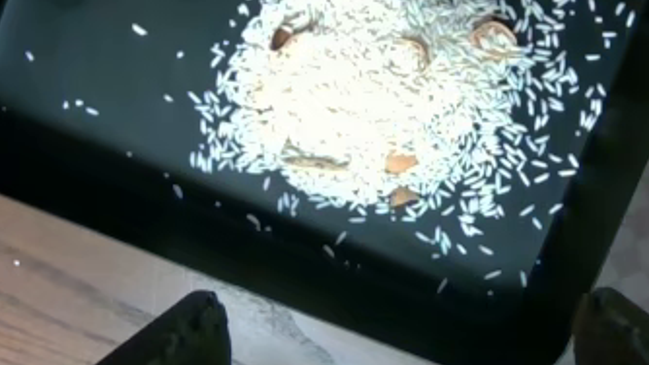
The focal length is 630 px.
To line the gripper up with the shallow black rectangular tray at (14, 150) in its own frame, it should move 159 millimetres left and 61 millimetres down.
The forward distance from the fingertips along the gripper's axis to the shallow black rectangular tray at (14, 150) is 154 millimetres.
